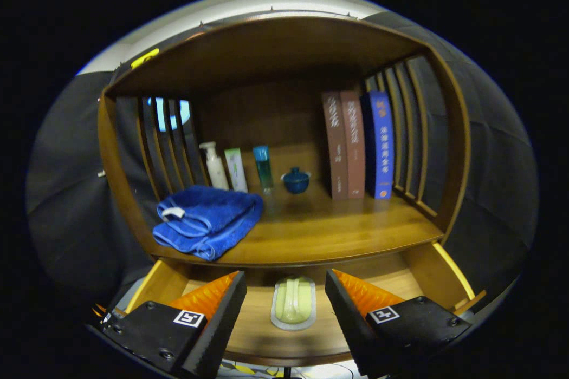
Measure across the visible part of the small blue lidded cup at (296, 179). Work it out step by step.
True size ≈ 6.9 cm
Edge pixels: (286, 190), (305, 171)
Size in pixels = √((305 − 286)² + (190 − 171)²) = 27 px
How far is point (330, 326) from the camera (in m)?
0.199
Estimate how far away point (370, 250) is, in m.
0.221
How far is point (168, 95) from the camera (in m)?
0.297
